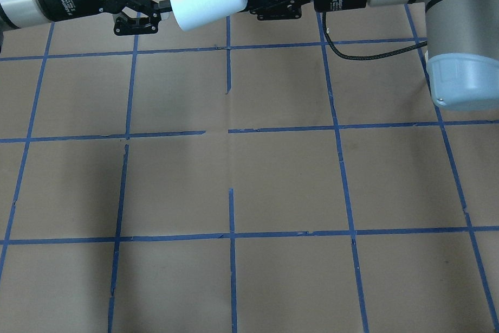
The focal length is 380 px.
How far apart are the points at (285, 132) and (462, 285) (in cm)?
45.8
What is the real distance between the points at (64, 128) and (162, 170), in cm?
27.0
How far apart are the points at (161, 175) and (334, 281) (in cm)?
42.2
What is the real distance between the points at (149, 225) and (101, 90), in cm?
37.3
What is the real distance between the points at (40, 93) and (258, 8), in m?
0.69
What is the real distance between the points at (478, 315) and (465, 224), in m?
0.17
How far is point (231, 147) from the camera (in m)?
0.87
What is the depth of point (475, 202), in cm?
79.2
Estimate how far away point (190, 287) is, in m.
0.75
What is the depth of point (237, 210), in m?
0.81
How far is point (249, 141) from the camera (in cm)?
87.1
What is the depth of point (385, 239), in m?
0.77
